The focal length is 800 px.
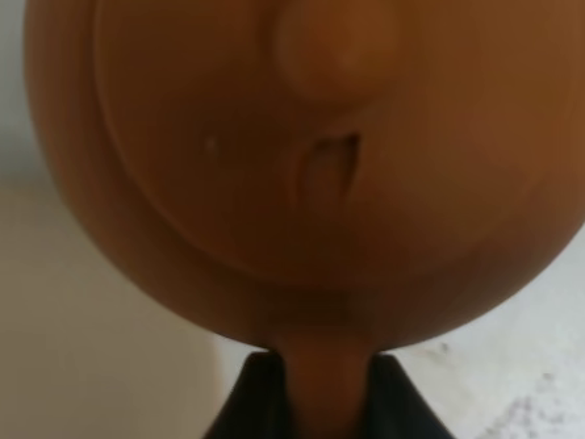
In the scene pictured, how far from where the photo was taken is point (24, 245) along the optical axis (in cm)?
18.7

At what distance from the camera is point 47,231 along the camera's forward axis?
0.612ft

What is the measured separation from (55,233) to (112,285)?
0.018m

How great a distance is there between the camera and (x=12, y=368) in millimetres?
193

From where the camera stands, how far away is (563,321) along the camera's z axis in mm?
189

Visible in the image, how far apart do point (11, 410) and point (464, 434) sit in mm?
108

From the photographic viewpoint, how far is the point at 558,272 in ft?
0.613

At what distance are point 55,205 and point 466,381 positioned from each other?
0.105m

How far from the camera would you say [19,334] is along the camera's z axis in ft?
0.626

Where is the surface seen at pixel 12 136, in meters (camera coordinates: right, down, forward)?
(-0.064, -0.019, 0.183)

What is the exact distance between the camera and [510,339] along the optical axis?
0.625 feet

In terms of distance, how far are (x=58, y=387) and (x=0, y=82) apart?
0.072m

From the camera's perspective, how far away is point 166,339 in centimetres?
19.1

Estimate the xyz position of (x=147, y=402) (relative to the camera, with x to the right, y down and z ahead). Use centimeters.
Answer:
(-3.4, 4.3, 19.3)

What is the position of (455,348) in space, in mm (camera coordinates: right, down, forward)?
(39, 31, 191)

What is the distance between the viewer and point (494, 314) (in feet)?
0.621

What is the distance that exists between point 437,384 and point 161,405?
6.6 centimetres
